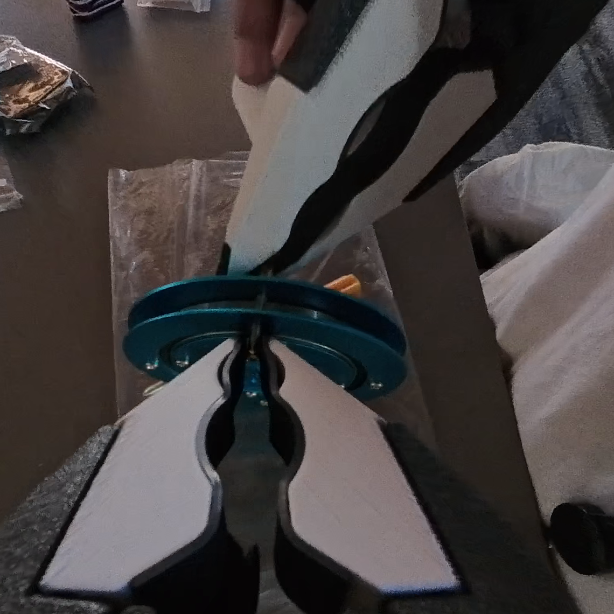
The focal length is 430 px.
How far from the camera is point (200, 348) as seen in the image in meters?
0.161

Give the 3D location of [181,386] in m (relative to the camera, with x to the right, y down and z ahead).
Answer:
(-0.031, 0.020, 0.102)

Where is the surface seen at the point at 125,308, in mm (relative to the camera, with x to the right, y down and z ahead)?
(-113, 2, 259)

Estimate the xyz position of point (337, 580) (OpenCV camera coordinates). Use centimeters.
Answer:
(0.5, 4.2, 6.1)

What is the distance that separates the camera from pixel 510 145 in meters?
1.529

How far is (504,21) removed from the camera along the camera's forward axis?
0.141 m

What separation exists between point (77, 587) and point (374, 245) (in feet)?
0.894

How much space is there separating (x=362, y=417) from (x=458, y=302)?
213 millimetres

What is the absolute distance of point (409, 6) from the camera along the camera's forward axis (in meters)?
0.120

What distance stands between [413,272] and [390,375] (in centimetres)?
14.1

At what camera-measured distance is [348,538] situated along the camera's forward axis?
0.066 m

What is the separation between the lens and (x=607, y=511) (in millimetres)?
200

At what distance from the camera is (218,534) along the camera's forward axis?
2.57 inches

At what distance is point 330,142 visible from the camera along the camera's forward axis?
5.15 inches

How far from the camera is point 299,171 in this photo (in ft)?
0.432
